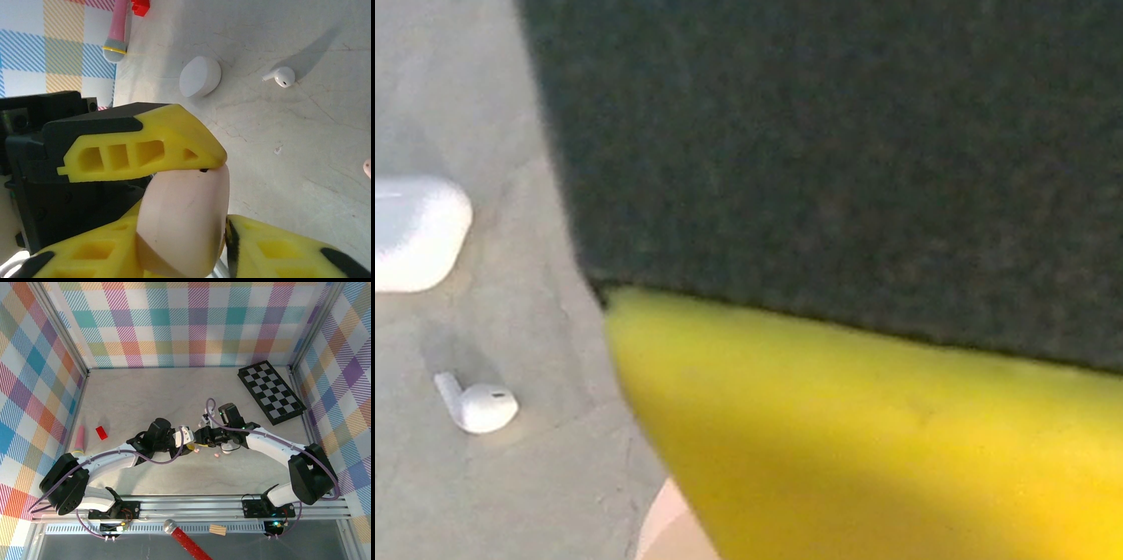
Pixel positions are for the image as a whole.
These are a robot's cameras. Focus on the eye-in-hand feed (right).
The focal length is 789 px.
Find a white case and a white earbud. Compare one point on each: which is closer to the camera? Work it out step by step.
White case: at (380, 232), depth: about 26.4 cm
White earbud: at (477, 406), depth: about 23.8 cm
Depths: 23.8 < 26.4
Closer to the camera: white earbud
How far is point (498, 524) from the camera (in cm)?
22.9
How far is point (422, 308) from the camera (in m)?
0.272
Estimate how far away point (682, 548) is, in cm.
6.7
